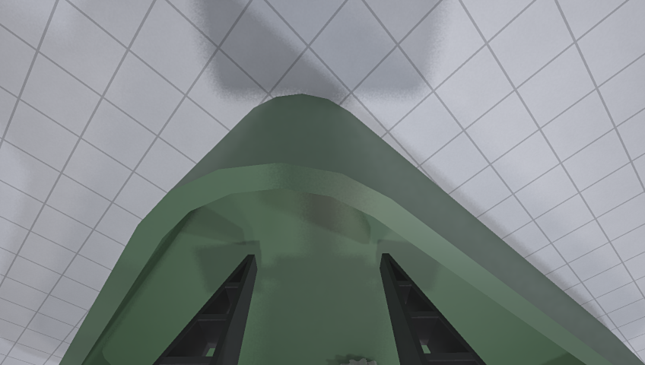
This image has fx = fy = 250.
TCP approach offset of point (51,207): 16 mm
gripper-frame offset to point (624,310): right by 205 mm; down by 65 mm; forward by 12 mm
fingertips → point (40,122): 131 mm
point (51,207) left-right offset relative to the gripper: left by 130 mm
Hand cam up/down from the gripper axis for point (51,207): up
